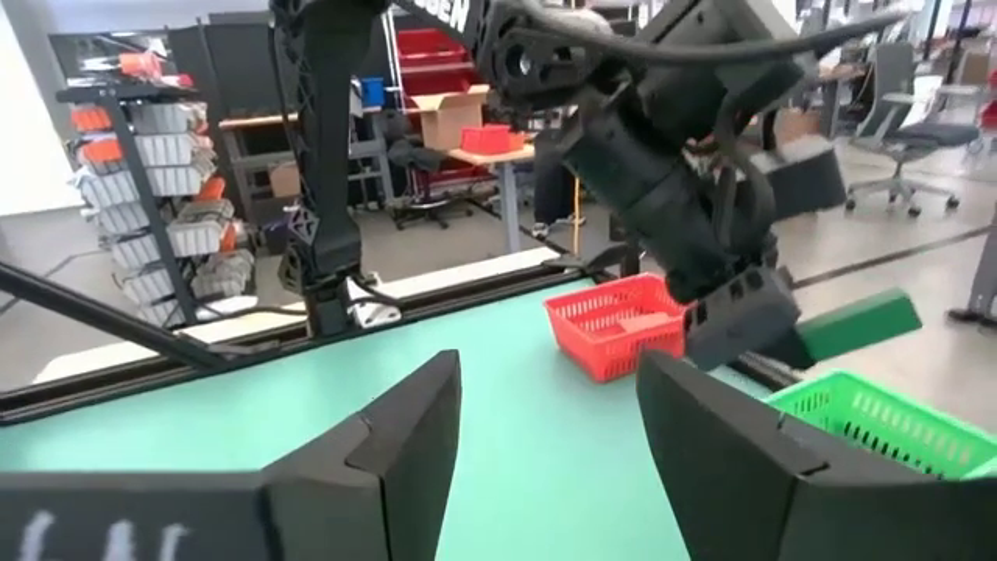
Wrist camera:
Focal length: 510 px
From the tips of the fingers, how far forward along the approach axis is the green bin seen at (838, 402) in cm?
24.2cm.
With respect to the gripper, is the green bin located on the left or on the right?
Right.
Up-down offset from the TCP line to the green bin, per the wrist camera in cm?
Down by 17.0cm.
